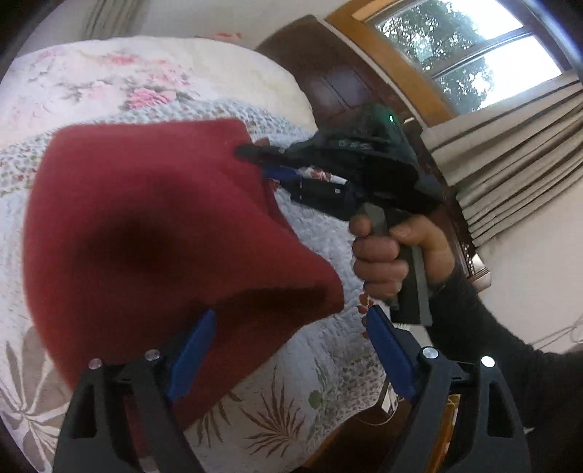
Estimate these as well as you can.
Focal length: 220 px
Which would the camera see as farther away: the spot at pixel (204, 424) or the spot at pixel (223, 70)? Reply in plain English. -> Given the spot at pixel (204, 424) and the spot at pixel (223, 70), the farther one from the lens is the spot at pixel (223, 70).
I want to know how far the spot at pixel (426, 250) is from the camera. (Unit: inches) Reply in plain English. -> From the lens, the spot at pixel (426, 250) is about 7.3 inches away.
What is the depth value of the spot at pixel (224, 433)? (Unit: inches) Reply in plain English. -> In this image, the depth of the spot at pixel (224, 433) is roughly 6.6 inches.
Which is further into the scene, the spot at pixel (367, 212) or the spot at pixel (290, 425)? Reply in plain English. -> Of the spot at pixel (367, 212) and the spot at pixel (290, 425), the camera is farther from the spot at pixel (290, 425).
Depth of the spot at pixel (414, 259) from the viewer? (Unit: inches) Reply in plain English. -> The spot at pixel (414, 259) has a depth from the camera of 7.0 inches.
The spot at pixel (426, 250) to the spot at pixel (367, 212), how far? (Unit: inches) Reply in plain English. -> Straight-line distance, the spot at pixel (426, 250) to the spot at pixel (367, 212): 2.8 inches.
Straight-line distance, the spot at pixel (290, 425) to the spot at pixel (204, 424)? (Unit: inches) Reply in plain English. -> The distance of the spot at pixel (290, 425) from the spot at pixel (204, 424) is about 5.2 inches.
